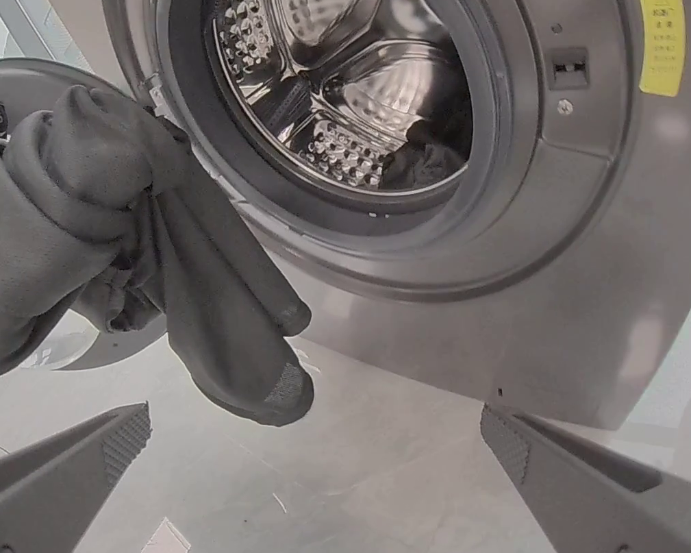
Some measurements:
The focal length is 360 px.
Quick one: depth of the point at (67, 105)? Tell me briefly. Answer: 141mm from the camera.
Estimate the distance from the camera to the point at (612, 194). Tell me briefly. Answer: About 179mm from the camera.
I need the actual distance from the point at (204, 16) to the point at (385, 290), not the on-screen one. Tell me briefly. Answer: Close to 345mm.
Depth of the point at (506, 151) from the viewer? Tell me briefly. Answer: Maybe 200mm.
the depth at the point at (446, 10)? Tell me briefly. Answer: 148mm.
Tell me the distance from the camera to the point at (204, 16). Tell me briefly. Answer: Its depth is about 267mm.
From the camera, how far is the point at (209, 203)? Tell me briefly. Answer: It's roughly 214mm from the lens.
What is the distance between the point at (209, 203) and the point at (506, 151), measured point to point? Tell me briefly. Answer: The distance is about 190mm.
